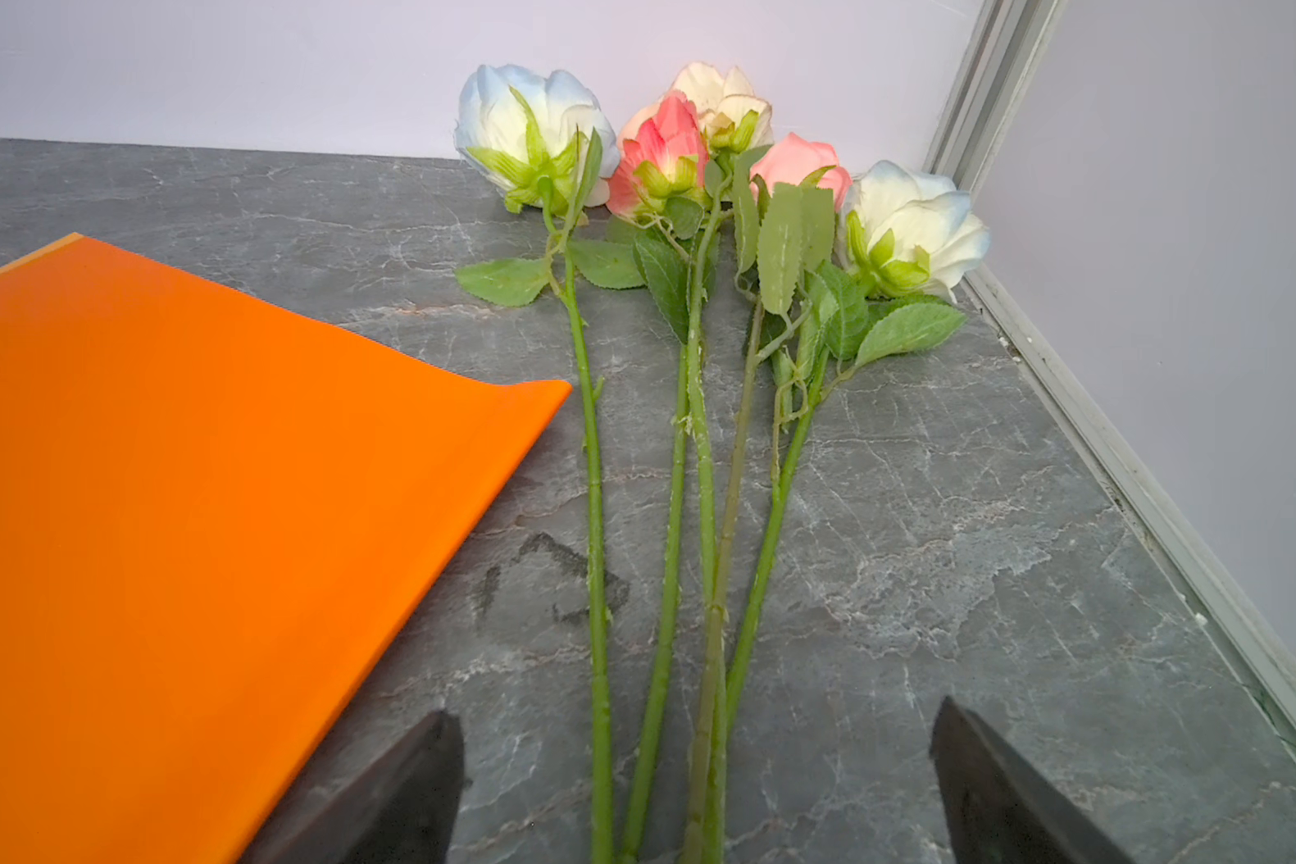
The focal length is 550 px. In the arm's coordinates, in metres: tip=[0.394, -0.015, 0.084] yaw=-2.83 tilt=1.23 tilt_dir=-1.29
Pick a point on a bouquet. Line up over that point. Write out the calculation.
Bouquet: pixel (696, 348)
Spot straight below the gripper: (670, 832)
Error right in the image ~ 0.007 m
Error up in the image ~ 0.168 m
Image right, in the arm's axes = (cos(yaw), sin(yaw)) = (cos(-2.83), sin(-2.83)) = (-0.952, -0.307)
Image up, in the arm's axes = (-sin(yaw), cos(yaw)) = (0.307, -0.952)
Move = error right * image right + error up * image up = 0.007 * (-0.952, -0.307) + 0.168 * (0.307, -0.952) = (0.045, -0.162) m
New position = tip + move = (0.394, -0.015) + (0.045, -0.162) = (0.439, -0.177) m
Distance to move = sqrt(0.045**2 + (-0.162)**2) = 0.168 m
Lined up already (within 0.02 m)? 0.168 >= 0.02, so no
